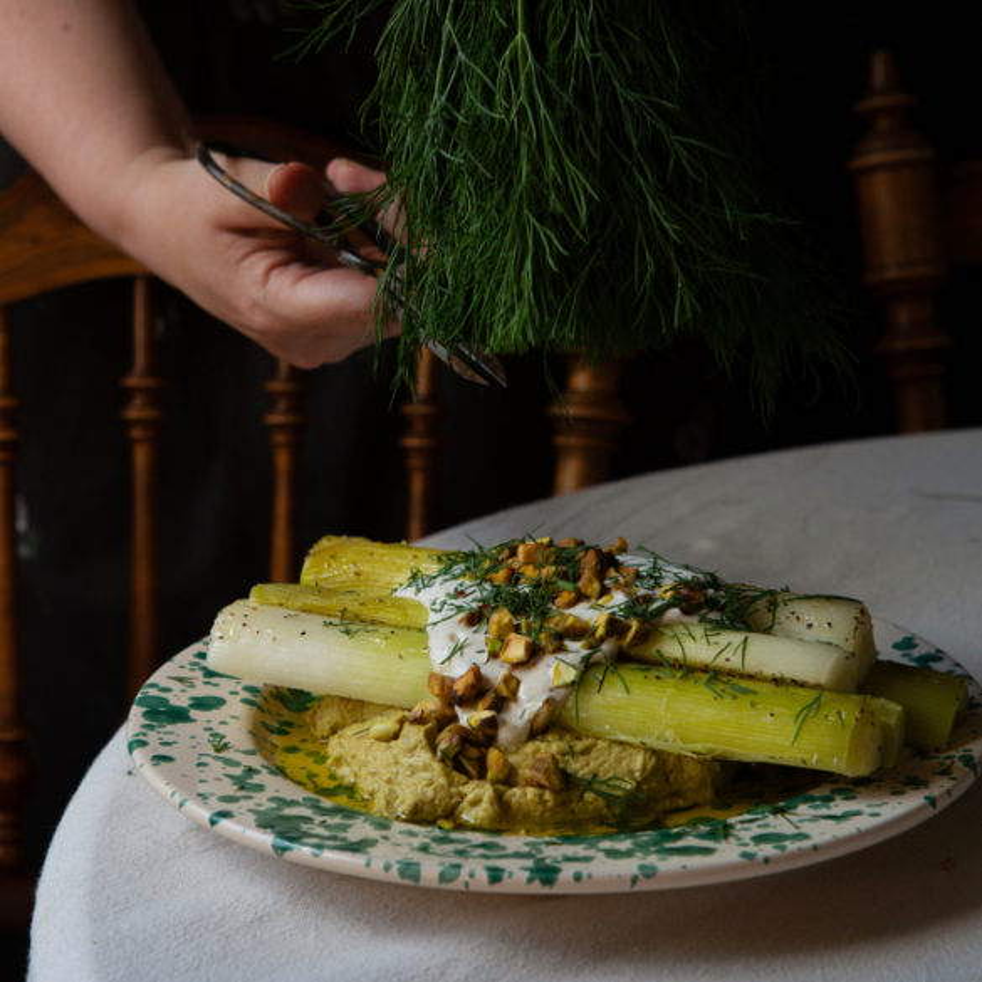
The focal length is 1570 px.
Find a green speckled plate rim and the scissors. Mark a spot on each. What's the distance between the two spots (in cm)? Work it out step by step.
Green speckled plate rim: pixel (517, 861), depth ≈ 42.7 cm
Scissors: pixel (360, 262), depth ≈ 55.7 cm
Difference across the image ≈ 19.0 cm
Depth difference = 55.7 − 42.7 = 13.0 cm
Total distance = √(difference across the image² + depth difference²) = √(19.0² + 13.0²) = 23.0 cm
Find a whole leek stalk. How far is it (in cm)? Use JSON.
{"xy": [586, 707], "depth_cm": 50.0}
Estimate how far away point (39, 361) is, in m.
0.970
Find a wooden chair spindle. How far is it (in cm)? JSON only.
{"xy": [143, 484], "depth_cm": 83.5}
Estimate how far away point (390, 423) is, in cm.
96.9
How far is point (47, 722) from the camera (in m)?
1.018
